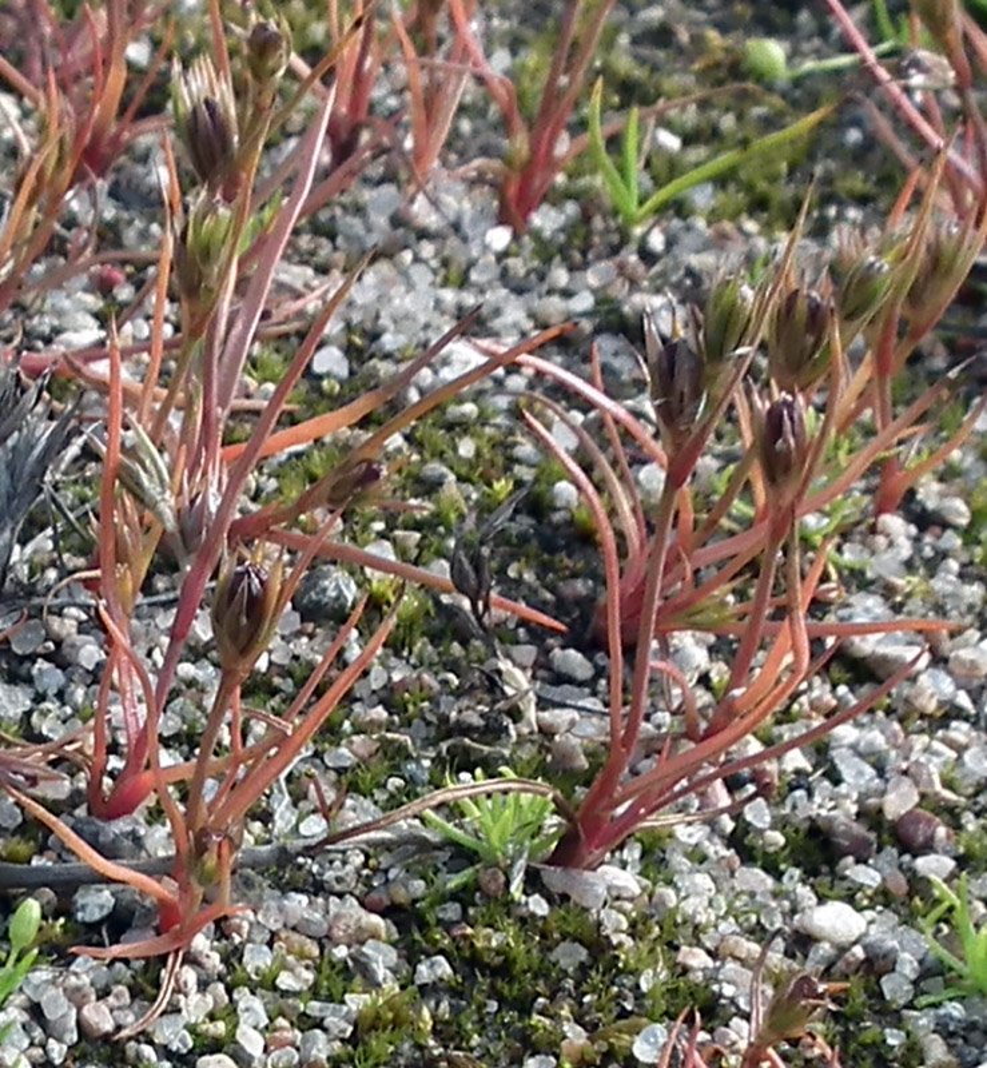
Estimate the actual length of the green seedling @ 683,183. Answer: 1.2 cm
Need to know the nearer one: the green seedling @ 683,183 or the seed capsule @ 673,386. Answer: The seed capsule
